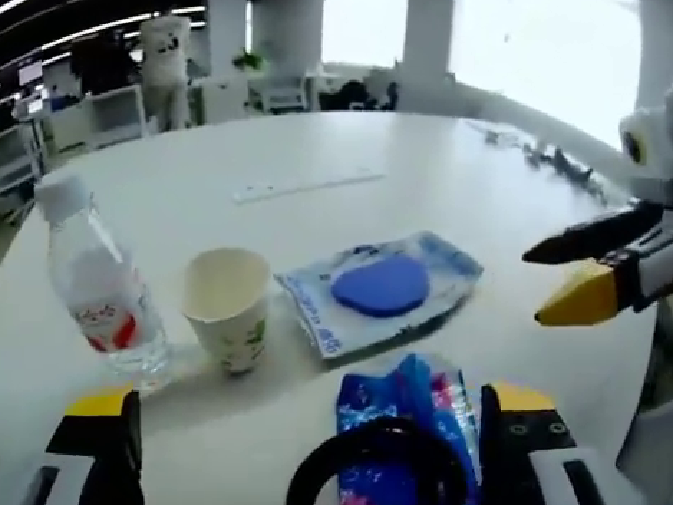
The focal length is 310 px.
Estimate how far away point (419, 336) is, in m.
0.262
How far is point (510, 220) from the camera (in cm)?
44.9
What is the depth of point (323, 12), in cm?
315.0
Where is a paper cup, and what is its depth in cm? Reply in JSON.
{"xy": [224, 303], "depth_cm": 22.1}
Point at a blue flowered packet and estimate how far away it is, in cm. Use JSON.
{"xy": [339, 332], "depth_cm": 25.8}
